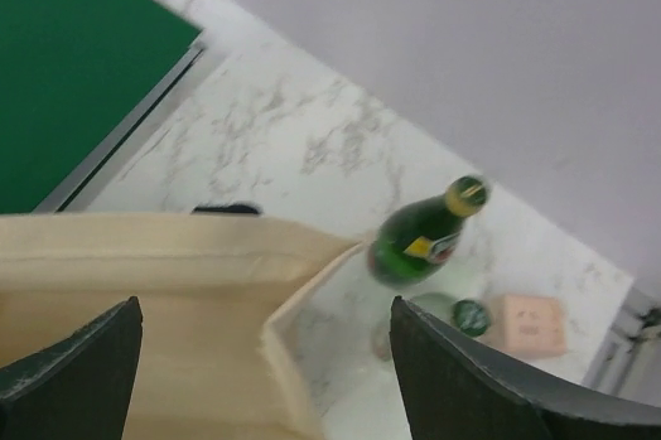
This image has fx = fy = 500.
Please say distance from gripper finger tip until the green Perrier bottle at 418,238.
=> 11.4 inches, roughly.
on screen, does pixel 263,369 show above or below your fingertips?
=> In the picture, pixel 263,369 is below the fingertips.
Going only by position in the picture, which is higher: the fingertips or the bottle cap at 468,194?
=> The bottle cap at 468,194 is higher in the picture.
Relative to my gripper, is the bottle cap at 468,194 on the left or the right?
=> Right, as far as I can tell.
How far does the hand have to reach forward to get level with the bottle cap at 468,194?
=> 6.8 inches more.
